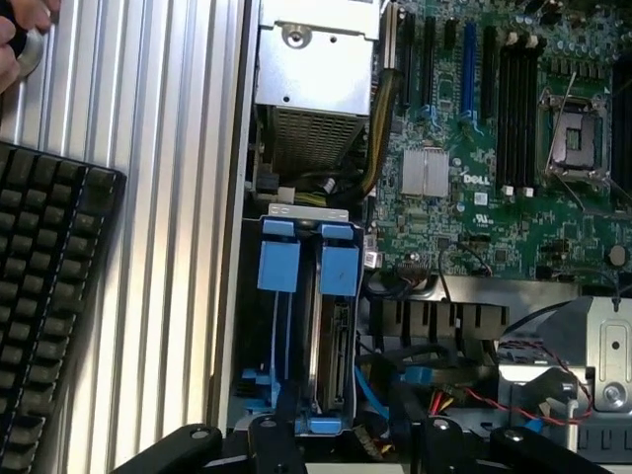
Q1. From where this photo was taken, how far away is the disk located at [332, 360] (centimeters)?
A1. 21 centimeters or so.

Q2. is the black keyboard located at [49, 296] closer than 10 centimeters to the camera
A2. no

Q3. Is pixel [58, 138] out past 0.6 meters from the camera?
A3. no

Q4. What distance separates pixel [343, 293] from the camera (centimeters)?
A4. Pixel [343, 293] sits about 21 centimeters away.

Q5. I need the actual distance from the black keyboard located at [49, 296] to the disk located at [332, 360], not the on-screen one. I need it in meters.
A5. Close to 0.25 meters.

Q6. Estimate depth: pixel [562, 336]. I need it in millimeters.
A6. Estimated at 309 millimeters.

